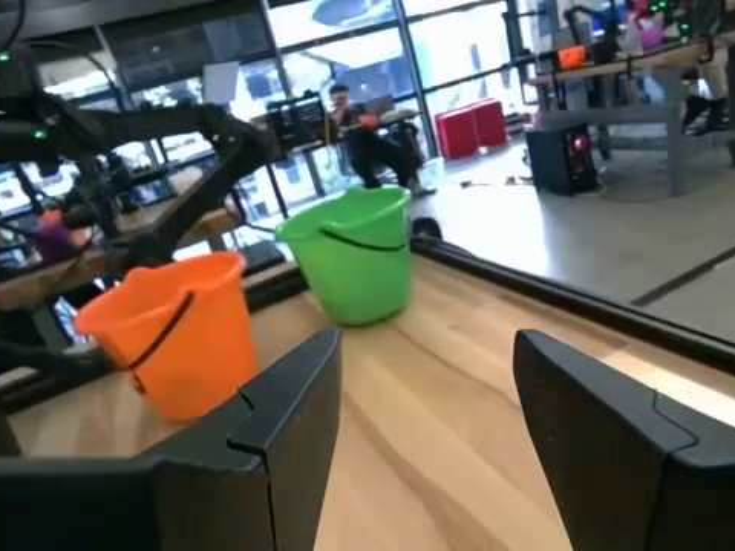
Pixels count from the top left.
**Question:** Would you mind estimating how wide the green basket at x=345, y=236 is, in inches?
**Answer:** 5.1 in

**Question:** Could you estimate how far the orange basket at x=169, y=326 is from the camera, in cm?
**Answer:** 42.7 cm

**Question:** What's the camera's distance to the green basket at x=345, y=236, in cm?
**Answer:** 52.1 cm

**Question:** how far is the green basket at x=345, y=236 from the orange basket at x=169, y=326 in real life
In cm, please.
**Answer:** 19.0 cm

